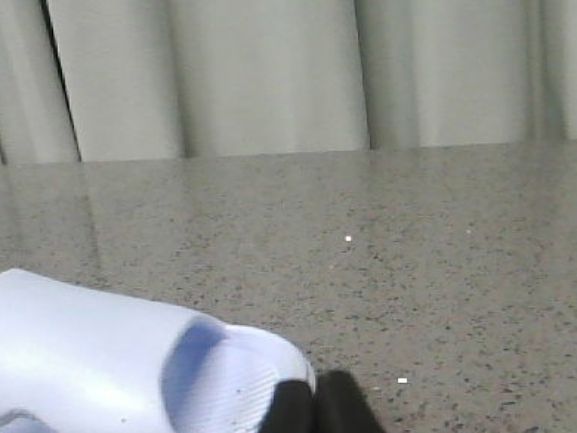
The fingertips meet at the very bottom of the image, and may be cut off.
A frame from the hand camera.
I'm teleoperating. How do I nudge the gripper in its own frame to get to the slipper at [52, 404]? 82 mm left, 59 mm down, 96 mm forward.
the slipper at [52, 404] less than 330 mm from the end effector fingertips Yes.
